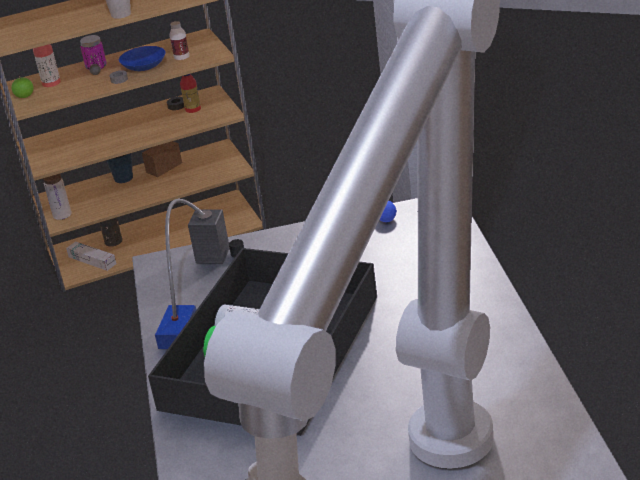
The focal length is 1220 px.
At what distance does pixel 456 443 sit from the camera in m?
1.825

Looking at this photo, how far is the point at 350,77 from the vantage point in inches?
196.82

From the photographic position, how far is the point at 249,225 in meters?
4.109

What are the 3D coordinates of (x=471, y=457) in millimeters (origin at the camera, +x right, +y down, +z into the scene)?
(226, 325, 1821)

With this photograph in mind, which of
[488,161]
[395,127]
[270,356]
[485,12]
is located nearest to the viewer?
[270,356]

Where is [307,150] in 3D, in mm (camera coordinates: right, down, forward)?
(-46, -332, 4522)

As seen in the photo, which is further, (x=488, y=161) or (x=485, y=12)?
(x=488, y=161)

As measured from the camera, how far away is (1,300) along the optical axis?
392.6cm

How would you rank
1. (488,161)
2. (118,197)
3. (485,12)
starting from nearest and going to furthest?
(485,12), (118,197), (488,161)

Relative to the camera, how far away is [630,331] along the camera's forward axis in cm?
341.7

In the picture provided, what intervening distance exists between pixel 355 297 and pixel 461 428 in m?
0.370

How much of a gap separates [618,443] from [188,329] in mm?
1413

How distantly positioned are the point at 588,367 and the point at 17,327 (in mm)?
1738

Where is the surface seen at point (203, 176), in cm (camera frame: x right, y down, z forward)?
(-38.3, -20.9, 400.7)

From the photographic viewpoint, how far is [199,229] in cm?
233.5

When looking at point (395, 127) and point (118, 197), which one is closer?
point (395, 127)

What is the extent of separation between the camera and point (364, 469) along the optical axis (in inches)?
72.90

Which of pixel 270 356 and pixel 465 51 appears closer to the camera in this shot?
pixel 270 356

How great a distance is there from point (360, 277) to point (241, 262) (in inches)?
9.04

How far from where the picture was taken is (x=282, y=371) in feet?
4.123

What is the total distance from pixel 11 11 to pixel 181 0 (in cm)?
271.8

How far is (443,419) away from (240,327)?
60.3 centimetres

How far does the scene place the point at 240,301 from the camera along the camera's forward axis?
7.396 feet
